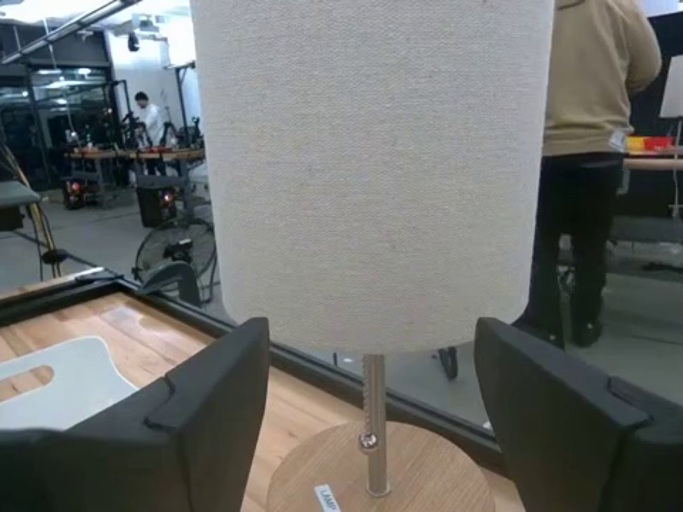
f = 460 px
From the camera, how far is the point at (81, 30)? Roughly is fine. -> 4.43 metres
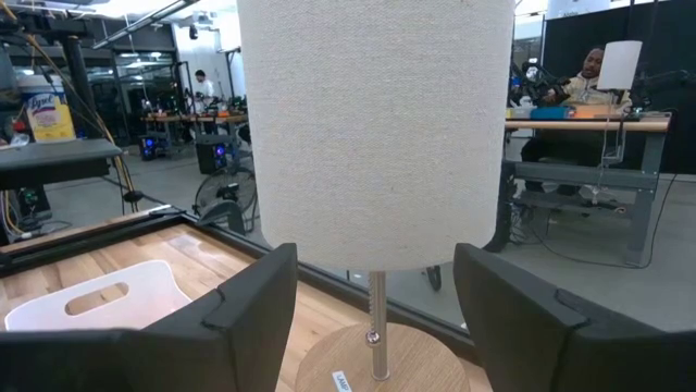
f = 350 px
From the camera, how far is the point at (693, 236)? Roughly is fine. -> 2.12 metres
